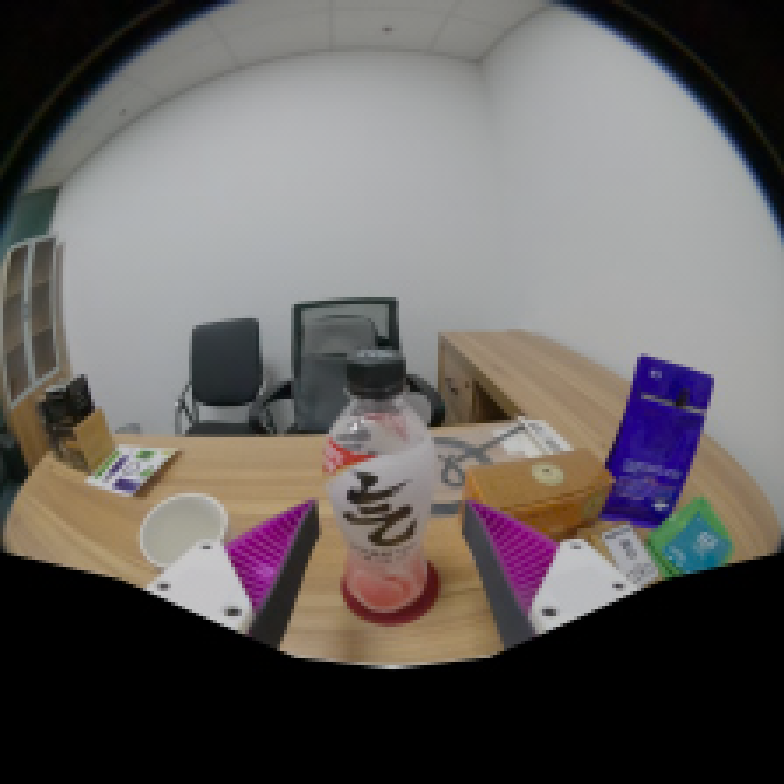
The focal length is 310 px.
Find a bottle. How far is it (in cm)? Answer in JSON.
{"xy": [379, 456], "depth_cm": 14.7}
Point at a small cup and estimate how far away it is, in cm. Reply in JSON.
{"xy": [169, 530], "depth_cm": 20.0}
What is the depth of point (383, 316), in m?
1.183
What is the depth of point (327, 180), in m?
1.219
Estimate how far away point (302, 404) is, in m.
1.020
